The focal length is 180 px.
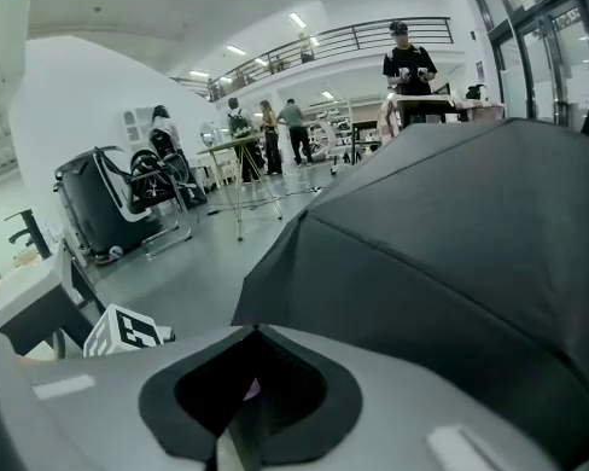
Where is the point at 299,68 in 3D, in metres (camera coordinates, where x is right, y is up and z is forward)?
(0.344, 4.547, 4.022)

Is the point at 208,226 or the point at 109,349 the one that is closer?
the point at 109,349

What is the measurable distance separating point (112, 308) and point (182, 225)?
1.987 metres

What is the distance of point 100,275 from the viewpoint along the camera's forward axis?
100.7cm

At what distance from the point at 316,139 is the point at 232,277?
515.3 centimetres

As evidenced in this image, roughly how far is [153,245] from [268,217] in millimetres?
1130

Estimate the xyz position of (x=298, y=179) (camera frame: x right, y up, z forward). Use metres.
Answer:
(0.080, 0.890, 2.856)

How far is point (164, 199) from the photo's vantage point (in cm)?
121.0

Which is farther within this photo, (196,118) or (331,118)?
(331,118)

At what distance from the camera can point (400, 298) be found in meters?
0.139

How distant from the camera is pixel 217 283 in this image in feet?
2.803

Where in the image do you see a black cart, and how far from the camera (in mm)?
(111, 213), 1171 mm

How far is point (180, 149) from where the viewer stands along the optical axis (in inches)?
79.98

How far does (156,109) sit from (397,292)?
3019 mm

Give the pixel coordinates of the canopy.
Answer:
(479, 249)

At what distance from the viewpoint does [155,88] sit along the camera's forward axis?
2.215m

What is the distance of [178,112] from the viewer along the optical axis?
8.977 ft

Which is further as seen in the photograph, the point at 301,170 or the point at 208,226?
the point at 301,170

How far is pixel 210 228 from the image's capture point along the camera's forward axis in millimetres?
1566
